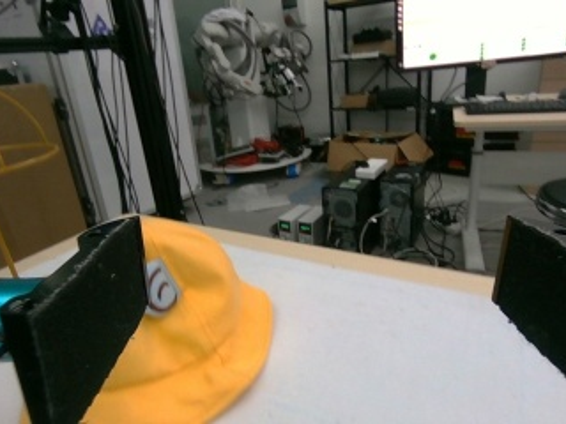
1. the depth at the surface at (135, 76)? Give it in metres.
approximately 1.32 metres
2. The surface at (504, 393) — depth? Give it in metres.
approximately 0.28 metres
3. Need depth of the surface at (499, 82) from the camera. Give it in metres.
approximately 2.60 metres
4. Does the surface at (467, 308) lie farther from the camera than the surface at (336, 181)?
no
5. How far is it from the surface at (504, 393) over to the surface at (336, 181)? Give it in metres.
approximately 1.47 metres
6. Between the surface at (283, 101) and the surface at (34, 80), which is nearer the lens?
the surface at (34, 80)
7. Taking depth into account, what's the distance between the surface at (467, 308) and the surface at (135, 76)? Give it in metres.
approximately 1.30 metres
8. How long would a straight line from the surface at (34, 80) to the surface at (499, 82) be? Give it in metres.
approximately 2.78 metres
